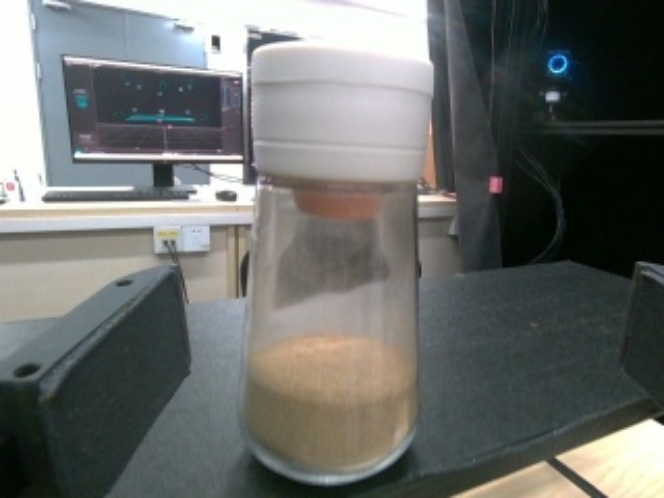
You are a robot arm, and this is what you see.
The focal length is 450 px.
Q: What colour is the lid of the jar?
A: The lid is white.
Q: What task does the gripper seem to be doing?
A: It seems to be moving in to pick up a glass jar of powder from a dark surface.
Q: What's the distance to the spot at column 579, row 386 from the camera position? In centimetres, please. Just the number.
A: 21.6
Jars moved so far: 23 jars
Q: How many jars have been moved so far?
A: So far, 23 jars have been moved.
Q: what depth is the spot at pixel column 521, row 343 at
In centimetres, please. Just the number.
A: 26.6
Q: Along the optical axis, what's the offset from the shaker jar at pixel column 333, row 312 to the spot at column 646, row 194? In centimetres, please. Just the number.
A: 108.3
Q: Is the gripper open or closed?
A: It is open.
